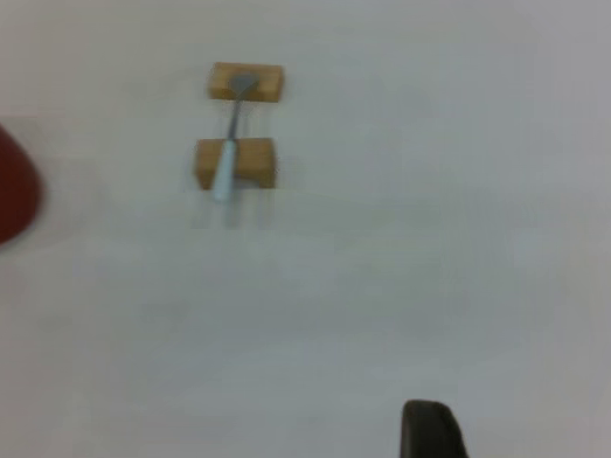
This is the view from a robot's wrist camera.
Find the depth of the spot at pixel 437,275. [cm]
approx. 54.6 cm
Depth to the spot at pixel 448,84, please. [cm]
approx. 64.0 cm
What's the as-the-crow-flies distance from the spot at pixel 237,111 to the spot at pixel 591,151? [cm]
approx. 29.7 cm
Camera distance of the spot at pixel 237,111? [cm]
approx. 62.5 cm
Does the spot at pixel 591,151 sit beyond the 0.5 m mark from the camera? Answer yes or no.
yes
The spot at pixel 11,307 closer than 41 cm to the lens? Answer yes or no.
no
